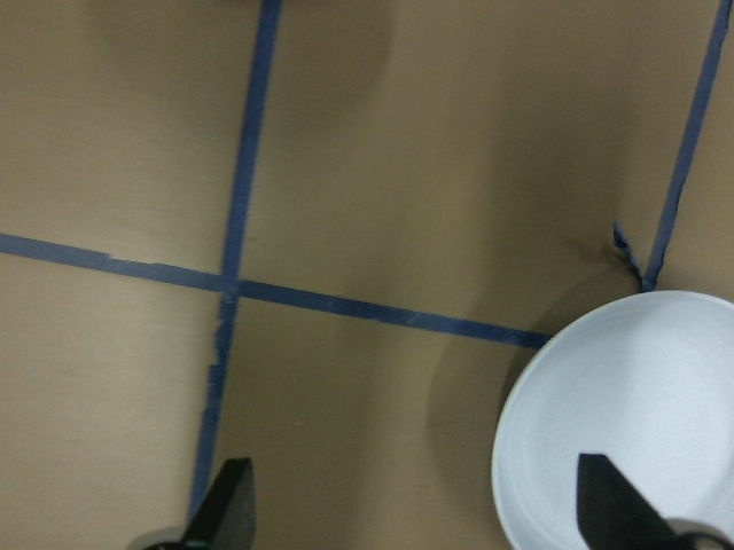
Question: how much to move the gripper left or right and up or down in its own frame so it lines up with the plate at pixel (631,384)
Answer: 5.8 inches to the right, then 1.1 inches down.

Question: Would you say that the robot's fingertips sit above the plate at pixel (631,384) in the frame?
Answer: No.

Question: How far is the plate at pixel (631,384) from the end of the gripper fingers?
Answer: 8.8 inches.

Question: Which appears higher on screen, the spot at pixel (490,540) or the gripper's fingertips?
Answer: The gripper's fingertips.

